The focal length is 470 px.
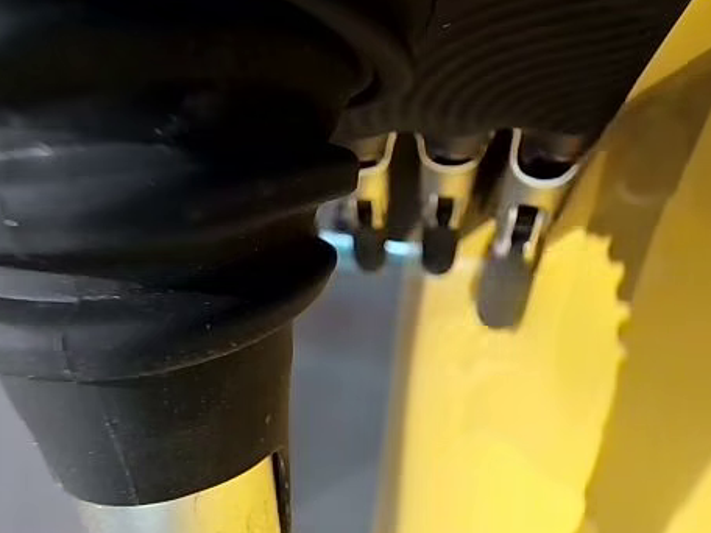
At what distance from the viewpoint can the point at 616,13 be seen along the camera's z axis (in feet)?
0.218

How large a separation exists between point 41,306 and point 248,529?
0.045 metres

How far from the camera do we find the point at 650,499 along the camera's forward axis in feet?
0.328

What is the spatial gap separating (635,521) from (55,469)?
0.119 metres

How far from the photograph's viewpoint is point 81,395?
0.057m

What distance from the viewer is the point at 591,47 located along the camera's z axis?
0.074m

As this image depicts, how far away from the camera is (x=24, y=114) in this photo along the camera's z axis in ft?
0.154

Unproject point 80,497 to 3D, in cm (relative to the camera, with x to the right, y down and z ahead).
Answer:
(-3.9, 3.3, 6.6)

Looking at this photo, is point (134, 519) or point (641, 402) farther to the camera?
point (641, 402)

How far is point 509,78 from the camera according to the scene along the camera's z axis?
3.11 inches

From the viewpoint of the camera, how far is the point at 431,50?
72 mm

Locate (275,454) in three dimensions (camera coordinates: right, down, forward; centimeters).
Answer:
(-1.3, 3.0, 7.4)

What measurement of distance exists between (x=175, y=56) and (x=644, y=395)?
11.8 centimetres

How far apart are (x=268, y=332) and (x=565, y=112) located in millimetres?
68

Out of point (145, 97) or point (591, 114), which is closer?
point (145, 97)

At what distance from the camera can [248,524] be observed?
0.072 metres

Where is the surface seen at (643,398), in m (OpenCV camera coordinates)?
(0.070, 0.032, 0.109)

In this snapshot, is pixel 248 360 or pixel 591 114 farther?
pixel 591 114

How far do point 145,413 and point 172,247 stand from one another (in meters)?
0.024

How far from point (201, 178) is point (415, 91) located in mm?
44

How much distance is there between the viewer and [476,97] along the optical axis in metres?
0.083
